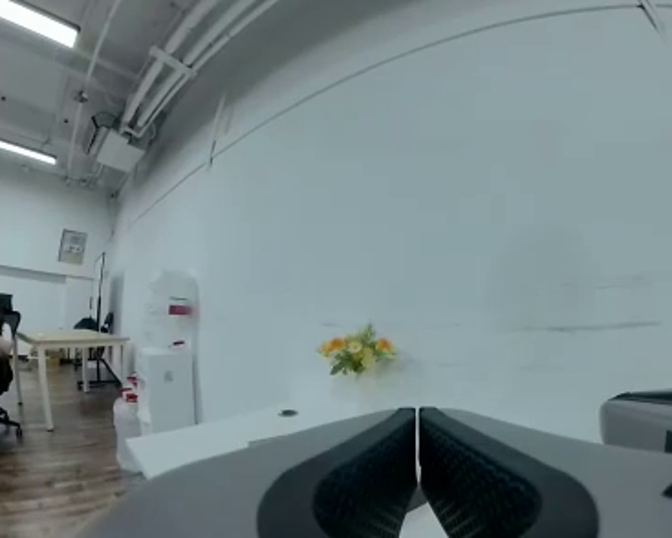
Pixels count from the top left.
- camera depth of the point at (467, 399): 62.3 centimetres
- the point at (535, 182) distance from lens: 57.7 centimetres
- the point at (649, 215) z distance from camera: 37.5 centimetres
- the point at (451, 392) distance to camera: 65.5 centimetres
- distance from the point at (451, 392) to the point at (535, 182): 61.7 centimetres
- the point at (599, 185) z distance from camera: 46.4 centimetres
